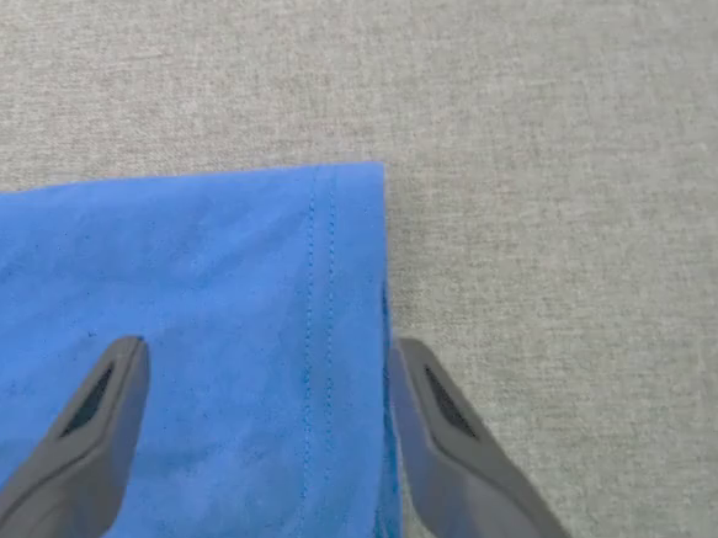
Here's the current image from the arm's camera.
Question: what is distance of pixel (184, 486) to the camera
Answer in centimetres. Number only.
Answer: 14

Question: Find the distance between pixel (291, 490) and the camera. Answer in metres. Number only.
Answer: 0.14

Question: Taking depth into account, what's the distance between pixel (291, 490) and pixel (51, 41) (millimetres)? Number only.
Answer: 167

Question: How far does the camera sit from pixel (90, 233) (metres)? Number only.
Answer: 0.15

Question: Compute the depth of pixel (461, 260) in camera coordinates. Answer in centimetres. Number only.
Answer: 17

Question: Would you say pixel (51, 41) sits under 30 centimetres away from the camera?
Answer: yes

